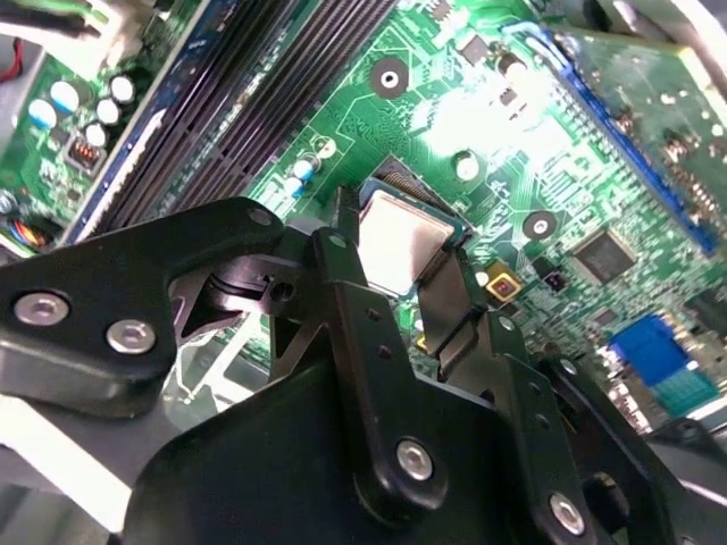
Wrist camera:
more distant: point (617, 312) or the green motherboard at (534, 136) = point (617, 312)
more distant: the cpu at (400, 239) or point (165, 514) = cpu at (400, 239)
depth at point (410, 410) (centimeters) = 7
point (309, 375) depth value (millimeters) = 76
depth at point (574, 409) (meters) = 0.11
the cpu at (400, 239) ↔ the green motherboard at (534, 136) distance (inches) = 2
